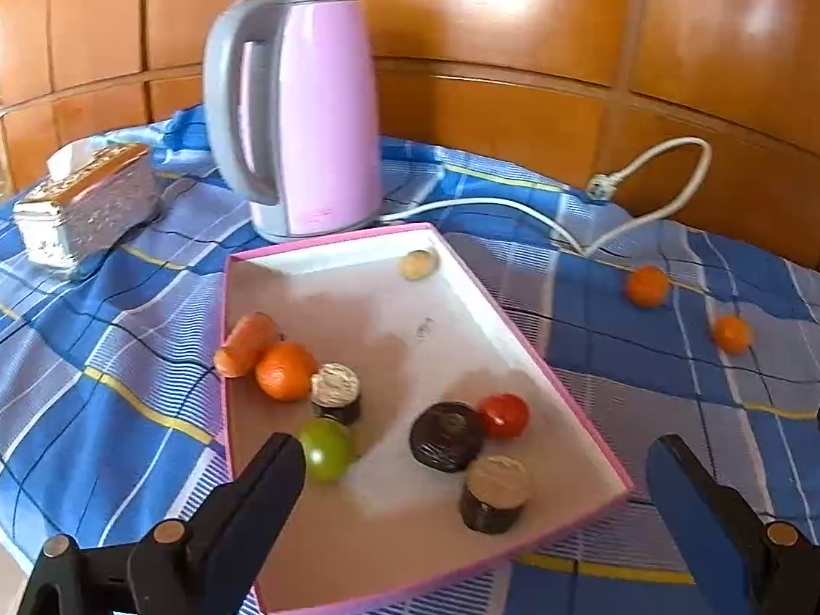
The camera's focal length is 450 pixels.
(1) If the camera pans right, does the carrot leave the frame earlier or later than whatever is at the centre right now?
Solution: Earlier.
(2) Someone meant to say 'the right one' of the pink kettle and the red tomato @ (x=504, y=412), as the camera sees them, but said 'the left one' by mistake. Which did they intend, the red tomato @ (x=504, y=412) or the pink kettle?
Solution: The red tomato.
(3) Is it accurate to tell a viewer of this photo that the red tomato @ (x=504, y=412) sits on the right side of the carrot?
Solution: Yes.
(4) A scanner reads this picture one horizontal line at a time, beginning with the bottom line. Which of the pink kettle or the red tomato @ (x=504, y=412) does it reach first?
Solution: The red tomato.
